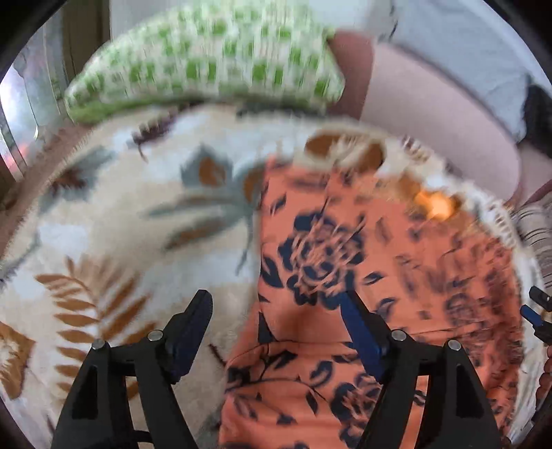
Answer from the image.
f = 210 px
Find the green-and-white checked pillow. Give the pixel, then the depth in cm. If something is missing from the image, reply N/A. <206, 65>, 22.0 centimetres
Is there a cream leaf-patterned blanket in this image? yes
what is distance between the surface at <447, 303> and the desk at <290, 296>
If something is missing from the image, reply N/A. N/A
